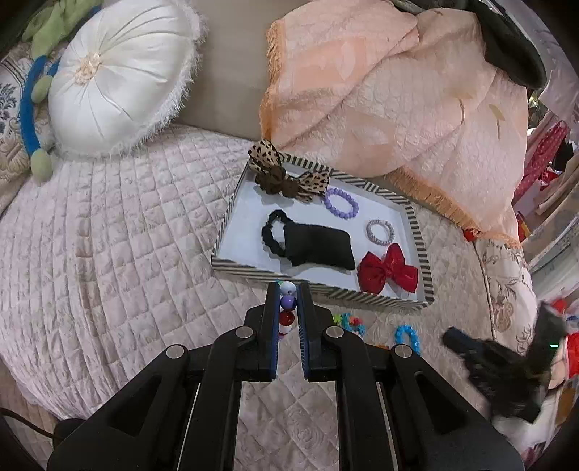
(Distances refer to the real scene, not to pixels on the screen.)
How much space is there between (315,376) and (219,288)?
0.210 metres

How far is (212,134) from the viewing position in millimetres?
446

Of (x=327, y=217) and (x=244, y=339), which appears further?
(x=327, y=217)

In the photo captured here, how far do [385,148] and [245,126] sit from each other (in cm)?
30.4

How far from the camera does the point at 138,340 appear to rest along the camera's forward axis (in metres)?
0.185

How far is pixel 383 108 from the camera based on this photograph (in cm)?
34.8

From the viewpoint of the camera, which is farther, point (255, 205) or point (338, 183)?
point (338, 183)

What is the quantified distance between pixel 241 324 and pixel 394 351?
0.204 metres

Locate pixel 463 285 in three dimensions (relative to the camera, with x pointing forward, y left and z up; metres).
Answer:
(0.381, -0.401, -0.109)

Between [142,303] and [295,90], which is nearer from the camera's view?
[142,303]

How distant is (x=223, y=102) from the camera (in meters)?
0.411

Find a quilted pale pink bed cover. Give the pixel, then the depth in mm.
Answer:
(119,246), 238 mm

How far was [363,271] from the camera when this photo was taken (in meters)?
0.307

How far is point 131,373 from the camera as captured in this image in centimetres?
16.0

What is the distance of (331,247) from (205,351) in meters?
0.239

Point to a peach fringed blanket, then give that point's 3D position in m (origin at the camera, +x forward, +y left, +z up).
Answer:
(398,91), at (0.326, -0.218, 0.285)

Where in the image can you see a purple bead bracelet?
(342,203)

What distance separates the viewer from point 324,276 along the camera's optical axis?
29.7 cm

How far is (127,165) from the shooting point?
1.029ft

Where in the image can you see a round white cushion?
(119, 80)

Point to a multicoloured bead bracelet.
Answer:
(288,301)

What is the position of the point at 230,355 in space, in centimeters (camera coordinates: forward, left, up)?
(6.2, 1.8, -3.7)

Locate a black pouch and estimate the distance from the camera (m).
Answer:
[318,248], 0.280 m
